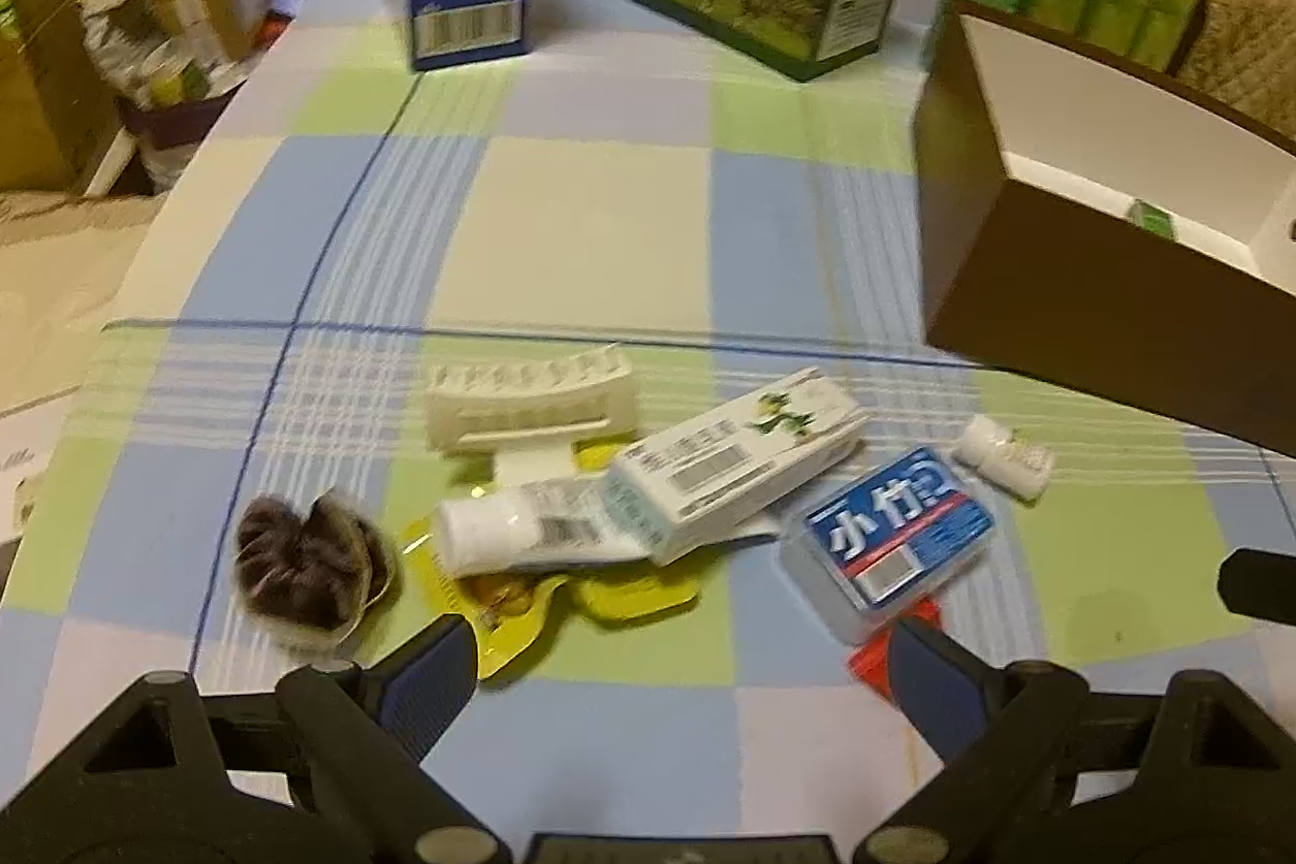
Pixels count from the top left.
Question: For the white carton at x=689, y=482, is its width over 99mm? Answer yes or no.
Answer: No.

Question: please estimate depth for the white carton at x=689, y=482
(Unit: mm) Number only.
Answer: 285

